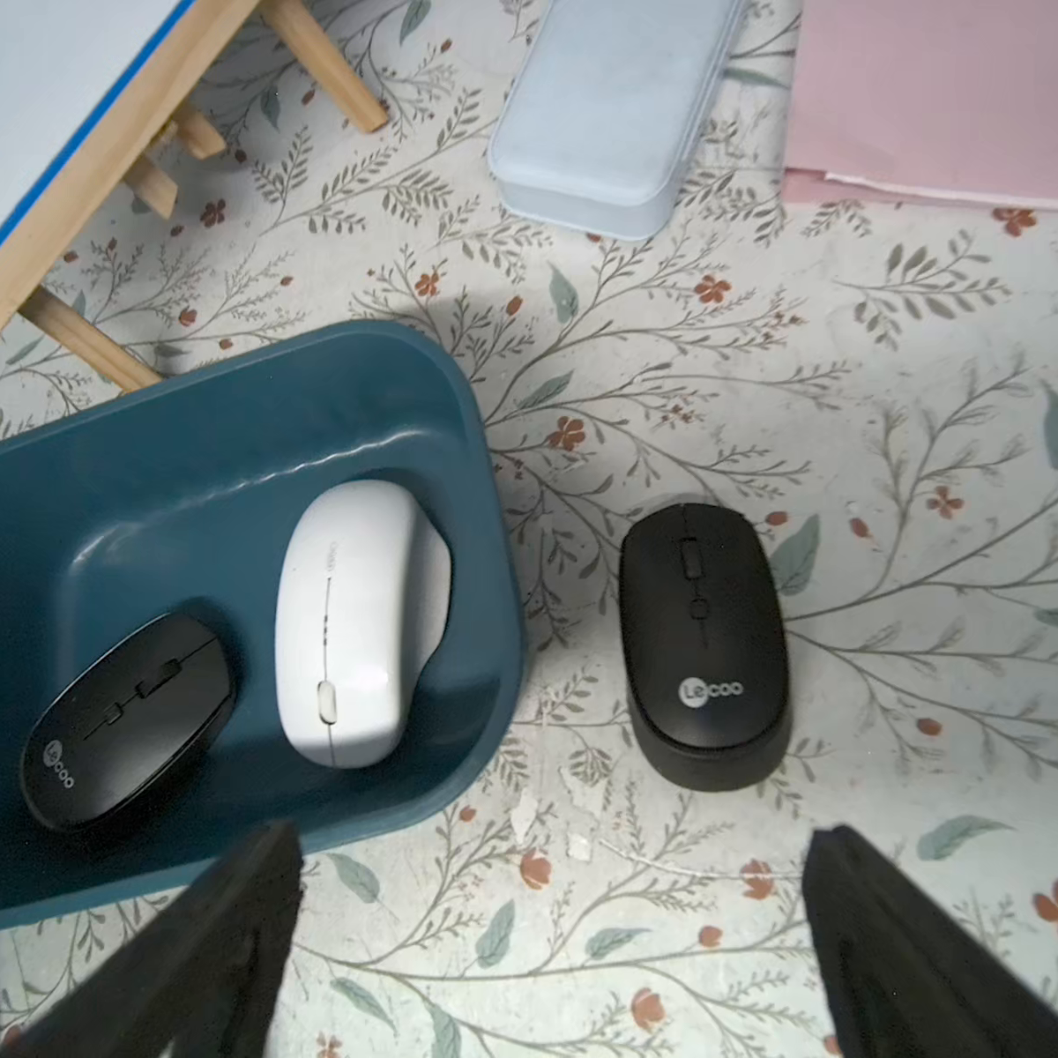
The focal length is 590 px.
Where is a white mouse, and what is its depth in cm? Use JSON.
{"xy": [368, 567], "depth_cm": 23.4}
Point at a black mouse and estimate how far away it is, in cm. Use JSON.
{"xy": [698, 592], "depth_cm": 21.6}
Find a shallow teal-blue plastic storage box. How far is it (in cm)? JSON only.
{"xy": [122, 516], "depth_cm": 29.0}
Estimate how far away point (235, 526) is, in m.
0.285
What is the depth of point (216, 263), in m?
0.333
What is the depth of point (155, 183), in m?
0.270
